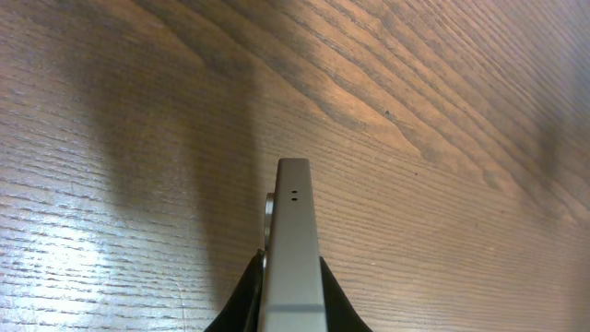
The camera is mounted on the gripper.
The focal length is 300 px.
[request] Work out how far point (434, 292) is from point (560, 55). Report lengths in mm. Tell me briefly.
[reply] 258 millimetres
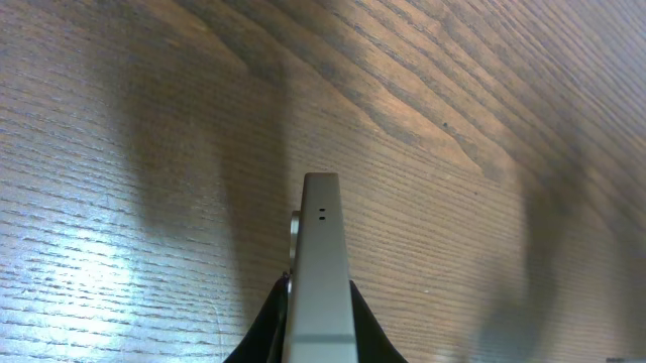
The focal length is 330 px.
[request] Work out how far point (31, 343) is from point (428, 117). Report lengths in mm. Tell me briefly.
[reply] 211 millimetres
